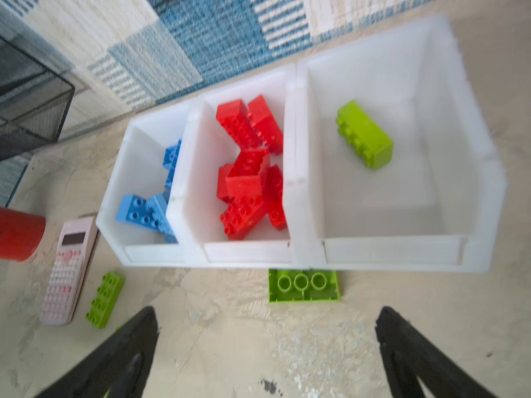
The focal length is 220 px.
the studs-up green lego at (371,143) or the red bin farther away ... the red bin
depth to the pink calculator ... 37.4 centimetres
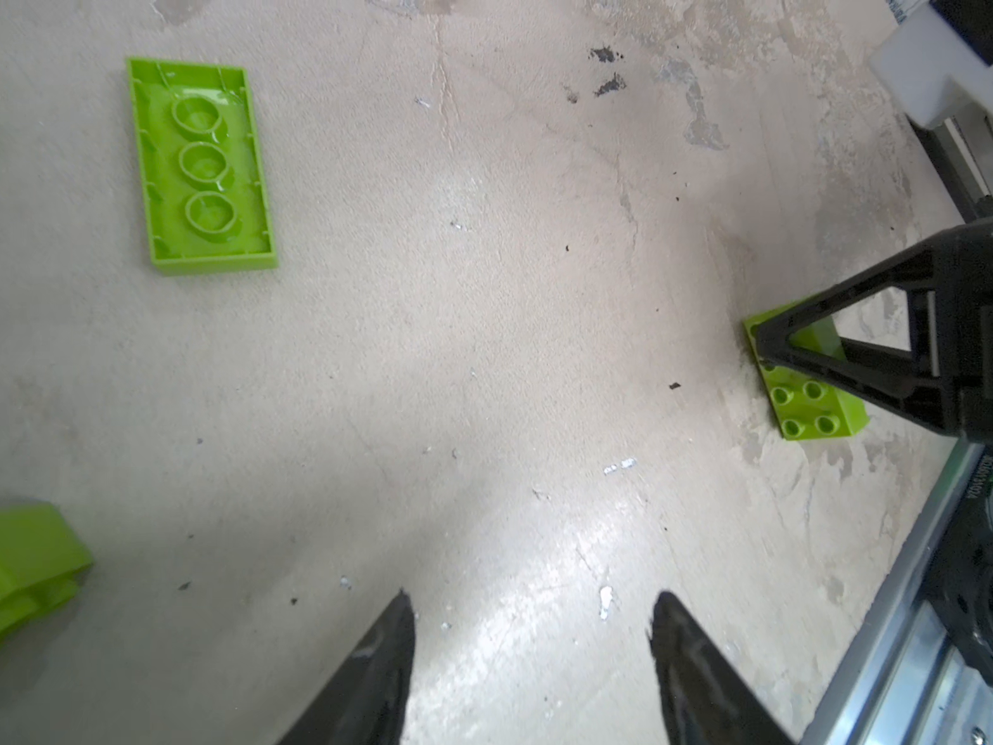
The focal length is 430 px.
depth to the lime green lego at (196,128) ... 13.7 centimetres
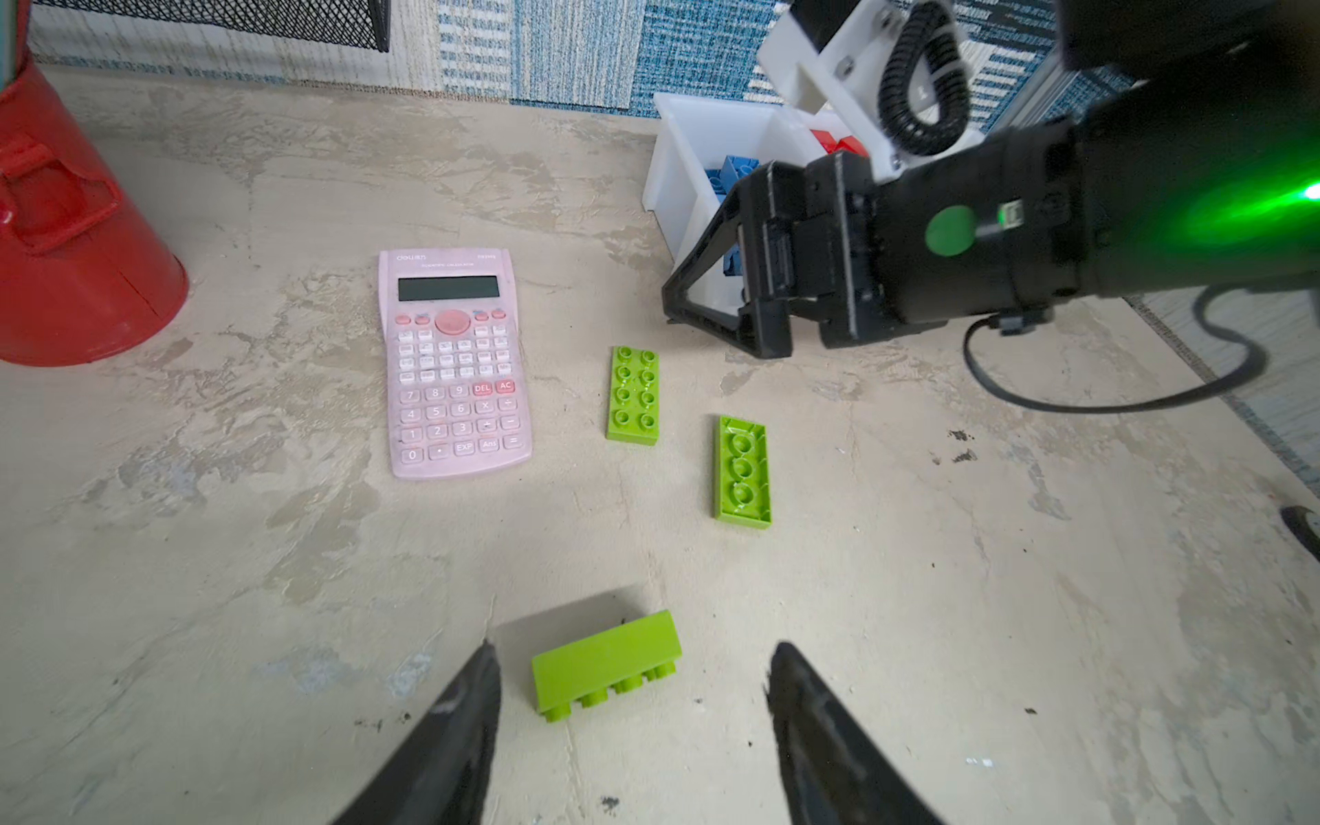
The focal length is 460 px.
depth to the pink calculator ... 26.7 centimetres
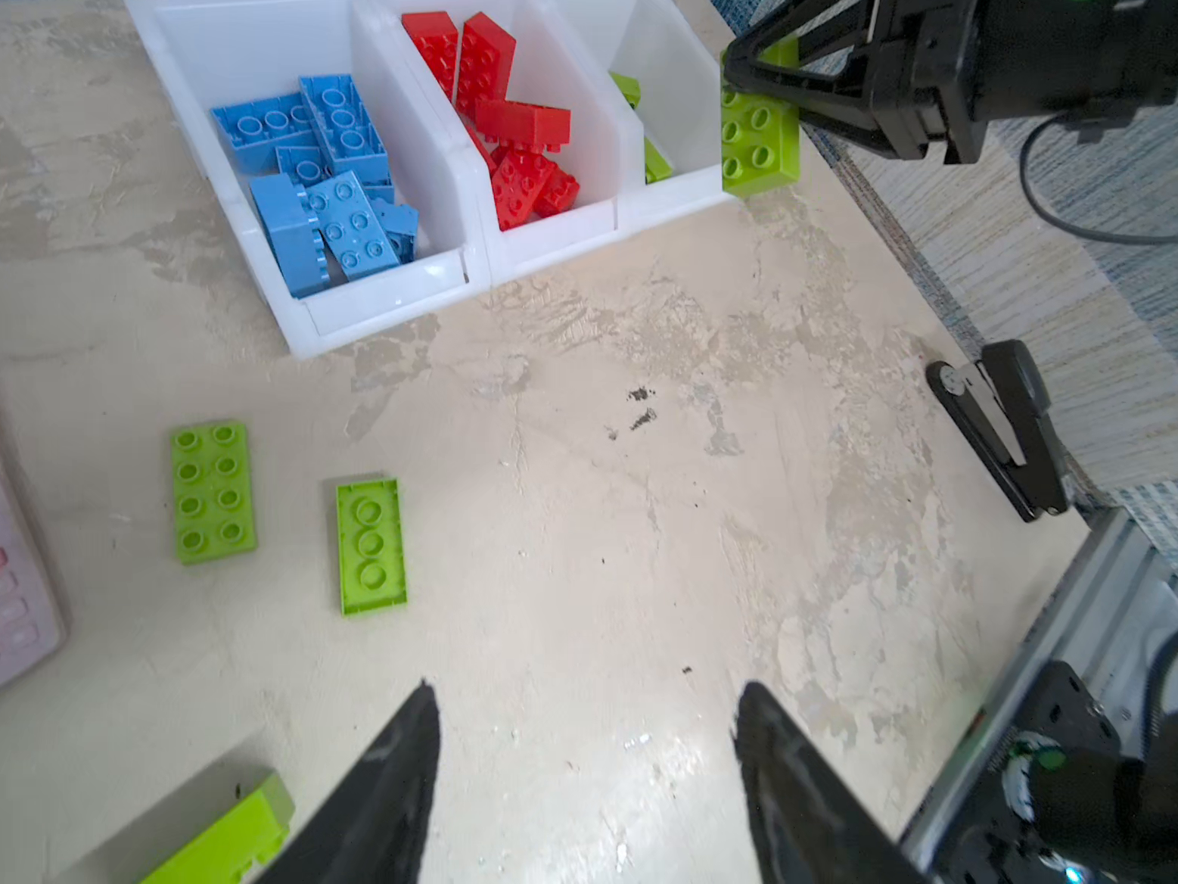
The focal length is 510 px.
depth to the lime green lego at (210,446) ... 26.1 centimetres
